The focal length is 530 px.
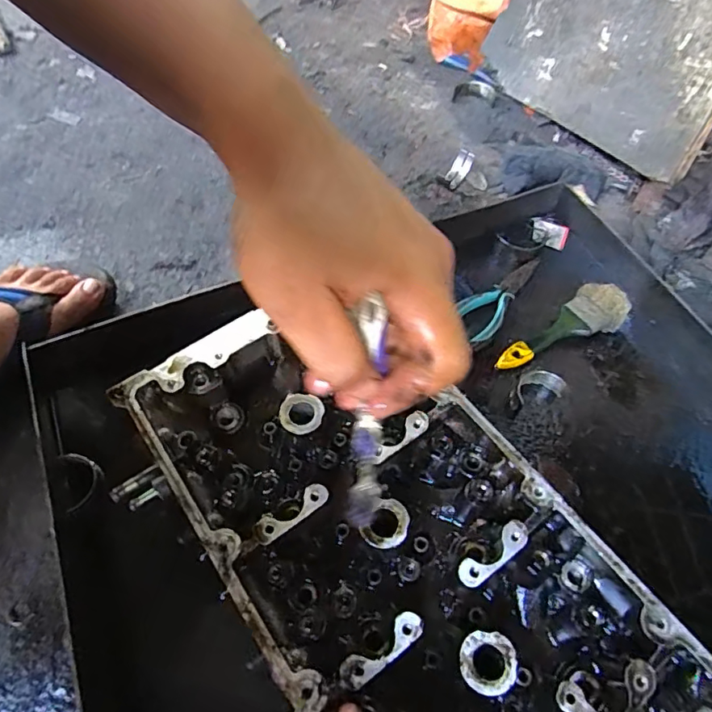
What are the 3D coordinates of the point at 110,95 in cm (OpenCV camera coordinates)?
(-39.6, -42.1, 86.1)

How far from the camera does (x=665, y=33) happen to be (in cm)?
68.5

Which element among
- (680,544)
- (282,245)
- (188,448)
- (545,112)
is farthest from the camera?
(545,112)

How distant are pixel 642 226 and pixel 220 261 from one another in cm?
58.8

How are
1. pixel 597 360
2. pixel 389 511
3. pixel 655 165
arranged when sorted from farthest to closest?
pixel 655 165 > pixel 597 360 > pixel 389 511

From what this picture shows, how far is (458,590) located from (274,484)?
0.531 ft

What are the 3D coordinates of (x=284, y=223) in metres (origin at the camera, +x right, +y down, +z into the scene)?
(-0.027, -0.050, 0.201)

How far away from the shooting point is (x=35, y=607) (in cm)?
44.9

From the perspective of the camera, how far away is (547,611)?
385mm

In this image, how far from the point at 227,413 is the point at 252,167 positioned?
0.296 metres

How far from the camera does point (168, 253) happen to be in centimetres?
68.2

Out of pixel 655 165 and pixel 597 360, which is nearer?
pixel 597 360

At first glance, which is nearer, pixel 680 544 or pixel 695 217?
pixel 680 544

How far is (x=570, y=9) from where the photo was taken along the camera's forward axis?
2.694 feet

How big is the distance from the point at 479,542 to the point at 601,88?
2.326ft

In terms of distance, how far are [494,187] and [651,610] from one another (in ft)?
2.070

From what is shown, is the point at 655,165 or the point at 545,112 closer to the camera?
the point at 655,165

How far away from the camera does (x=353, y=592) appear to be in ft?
1.273

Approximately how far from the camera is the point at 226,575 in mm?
357

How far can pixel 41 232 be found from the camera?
0.690m

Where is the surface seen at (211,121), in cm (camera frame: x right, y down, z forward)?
(-5.9, -9.6, 21.9)

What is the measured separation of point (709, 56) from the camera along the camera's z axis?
0.634 meters

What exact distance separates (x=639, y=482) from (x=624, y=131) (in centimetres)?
49.6
